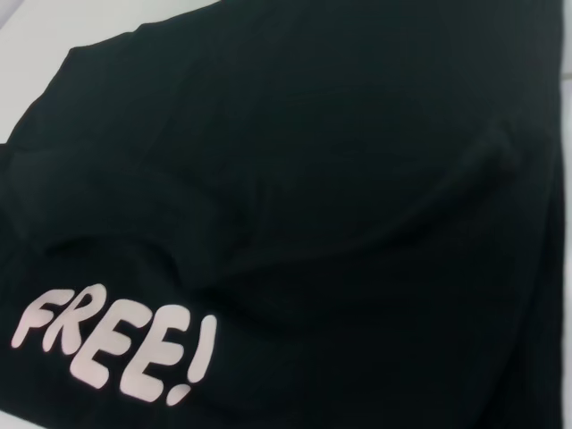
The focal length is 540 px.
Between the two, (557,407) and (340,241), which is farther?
(340,241)

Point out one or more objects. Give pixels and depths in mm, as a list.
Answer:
- shirt (340, 179): 324 mm

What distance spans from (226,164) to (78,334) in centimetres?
14.8

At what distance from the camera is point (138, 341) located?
12.44 inches

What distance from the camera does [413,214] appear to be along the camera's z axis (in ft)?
0.914

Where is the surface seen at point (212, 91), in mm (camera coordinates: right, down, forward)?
(-66, -104, 452)

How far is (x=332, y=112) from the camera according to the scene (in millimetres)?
366

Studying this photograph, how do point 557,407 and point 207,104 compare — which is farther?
point 207,104

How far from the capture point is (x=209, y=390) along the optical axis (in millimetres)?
275

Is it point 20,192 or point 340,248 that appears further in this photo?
point 20,192

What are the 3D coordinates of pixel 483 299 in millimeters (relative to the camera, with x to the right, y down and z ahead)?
(86, 37, 242)

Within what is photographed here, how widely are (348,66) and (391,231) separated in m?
0.157

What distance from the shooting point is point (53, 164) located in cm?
49.8

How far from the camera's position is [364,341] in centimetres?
25.3

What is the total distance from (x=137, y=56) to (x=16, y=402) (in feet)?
1.169

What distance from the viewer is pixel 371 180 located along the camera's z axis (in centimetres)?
31.1

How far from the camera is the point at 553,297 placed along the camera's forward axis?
23.0 cm

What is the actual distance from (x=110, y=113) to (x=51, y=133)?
0.074 m
